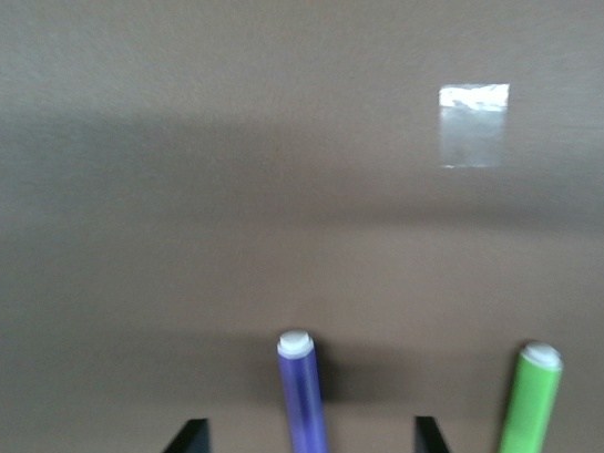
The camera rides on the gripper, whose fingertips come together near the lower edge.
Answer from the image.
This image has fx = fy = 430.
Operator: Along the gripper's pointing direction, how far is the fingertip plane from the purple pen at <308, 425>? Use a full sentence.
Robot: The approach depth from the fingertips to the purple pen at <308, 425> is about 0.022 m.
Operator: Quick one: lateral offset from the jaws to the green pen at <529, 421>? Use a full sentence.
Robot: For the fingers to line up with the green pen at <529, 421>, the hand should shift 0.095 m to the right.
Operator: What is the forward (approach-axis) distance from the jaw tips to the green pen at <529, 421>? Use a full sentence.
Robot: Moving straight along its axis, the tool tip reaches the level of the green pen at <529, 421> after 0.027 m.
